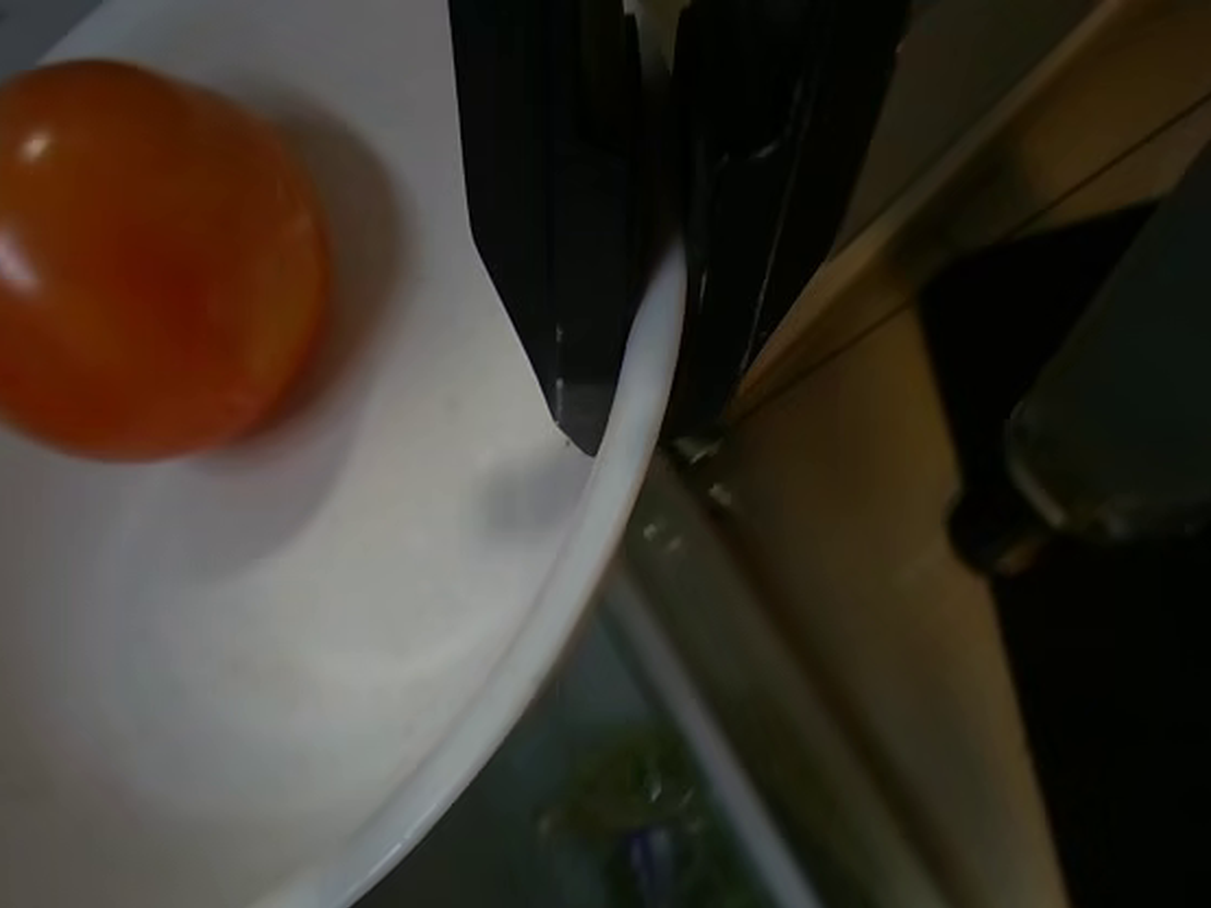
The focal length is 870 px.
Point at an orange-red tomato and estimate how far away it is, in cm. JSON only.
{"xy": [101, 256], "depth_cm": 11.3}
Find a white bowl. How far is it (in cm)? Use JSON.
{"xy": [297, 721], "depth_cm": 13.6}
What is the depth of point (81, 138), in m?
0.111
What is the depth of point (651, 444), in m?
0.076
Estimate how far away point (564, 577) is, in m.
0.075
